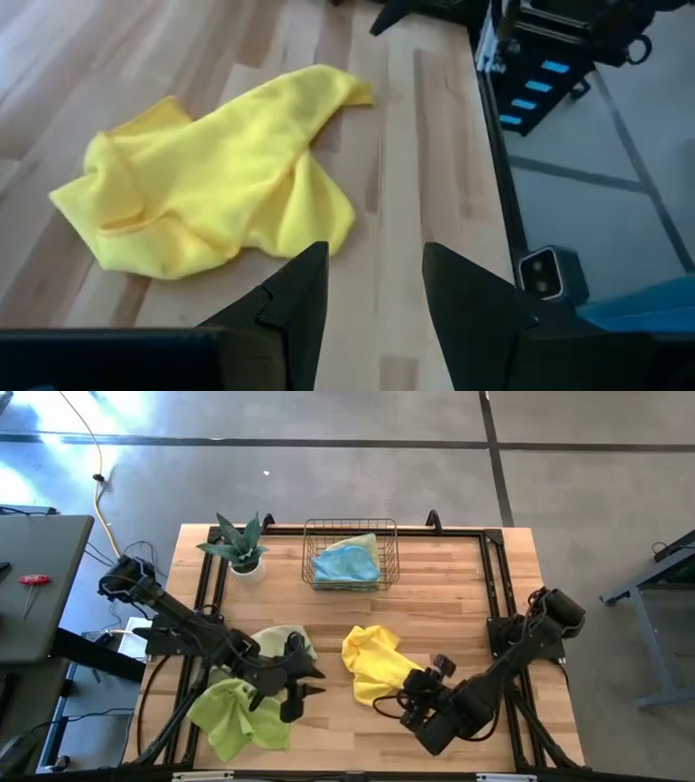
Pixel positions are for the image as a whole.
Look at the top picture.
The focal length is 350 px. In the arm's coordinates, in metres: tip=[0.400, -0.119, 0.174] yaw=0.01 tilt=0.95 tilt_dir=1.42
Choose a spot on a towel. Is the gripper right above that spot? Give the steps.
Towel: pixel (217, 186)
Going straight down, the gripper lands at: (310, 358)
Gap right in the picture ≈ -0.090 m
Gap up in the picture ≈ 0.128 m
Picture right, in the arm's axes = (cos(yaw), sin(yaw)) = (cos(0.01), sin(0.01)) = (1.000, 0.010)
Picture up, in the arm's axes = (-sin(yaw), cos(yaw)) = (-0.010, 1.000)
Move = gap right * picture right + gap up * picture up = -0.090 * (1.000, 0.010) + 0.128 * (-0.010, 1.000) = (-0.091, 0.127) m
Goal = tip + move = (0.400, -0.119) + (-0.091, 0.127) = (0.309, 0.008) m
Distance to move = sqrt((-0.091)^2 + 0.127^2) = 0.156 m
Lined up (within 0.02 m)? 0.156 >= 0.02, so no
